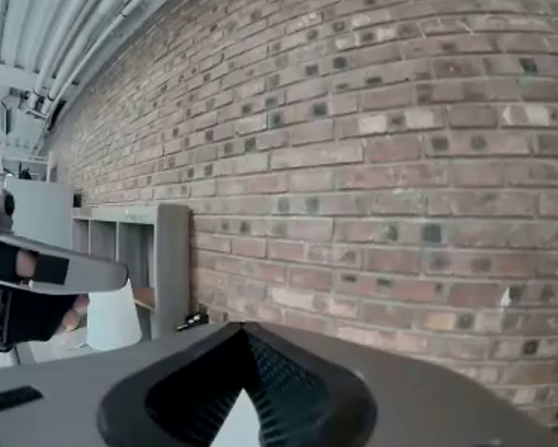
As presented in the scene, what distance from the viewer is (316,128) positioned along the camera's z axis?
528 mm

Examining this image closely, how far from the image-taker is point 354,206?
1.626 feet

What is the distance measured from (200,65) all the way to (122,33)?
1080 mm

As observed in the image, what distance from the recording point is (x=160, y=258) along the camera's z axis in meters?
0.604

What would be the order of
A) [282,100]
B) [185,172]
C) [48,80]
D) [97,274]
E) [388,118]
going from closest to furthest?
[97,274]
[388,118]
[282,100]
[185,172]
[48,80]

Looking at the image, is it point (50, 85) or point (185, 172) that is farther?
point (50, 85)

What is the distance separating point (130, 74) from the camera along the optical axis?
980 mm

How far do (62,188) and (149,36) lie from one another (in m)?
1.158

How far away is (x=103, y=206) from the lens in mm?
1085

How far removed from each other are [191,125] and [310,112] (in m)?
0.437

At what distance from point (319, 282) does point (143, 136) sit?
3.105 feet

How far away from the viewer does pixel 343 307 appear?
505mm

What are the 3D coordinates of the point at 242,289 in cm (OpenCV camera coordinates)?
(-9.9, 18.9, 63.0)

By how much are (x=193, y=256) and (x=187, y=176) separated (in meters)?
0.276

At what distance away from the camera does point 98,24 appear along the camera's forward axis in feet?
2.776

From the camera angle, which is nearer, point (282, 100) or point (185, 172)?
point (282, 100)

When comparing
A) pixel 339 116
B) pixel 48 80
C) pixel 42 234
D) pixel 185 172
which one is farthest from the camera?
pixel 48 80

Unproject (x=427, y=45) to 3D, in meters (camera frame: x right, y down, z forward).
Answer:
(0.353, -0.391, 0.398)

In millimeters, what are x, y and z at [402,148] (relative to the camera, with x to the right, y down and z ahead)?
(262, -154, 447)

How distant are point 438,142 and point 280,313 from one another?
0.534 meters

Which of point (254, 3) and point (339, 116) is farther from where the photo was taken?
point (254, 3)

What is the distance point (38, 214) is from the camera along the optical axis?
993mm

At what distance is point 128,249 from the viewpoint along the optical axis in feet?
2.413
